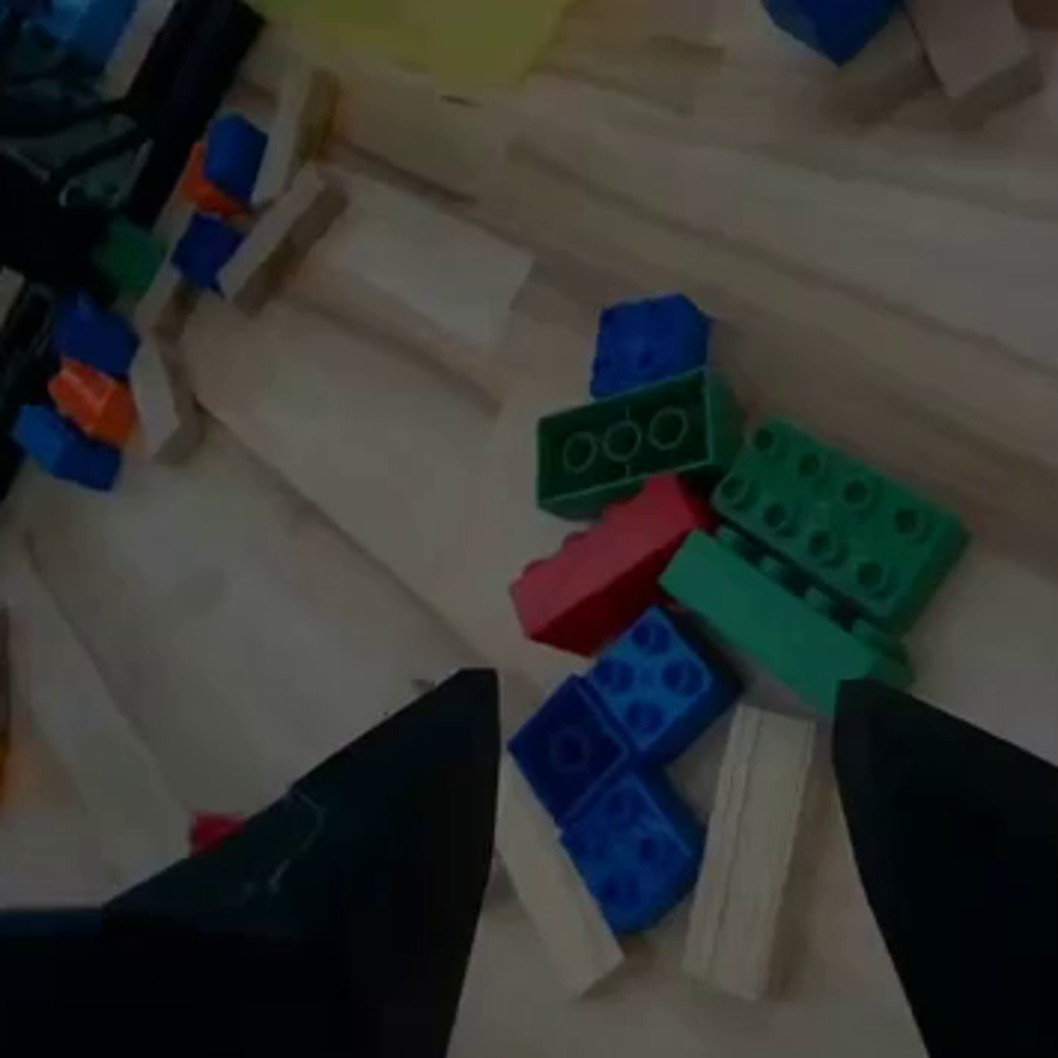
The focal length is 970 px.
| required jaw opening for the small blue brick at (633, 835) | 0.034 metres |
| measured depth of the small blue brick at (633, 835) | 0.268 metres |
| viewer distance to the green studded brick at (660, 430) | 0.300 metres |
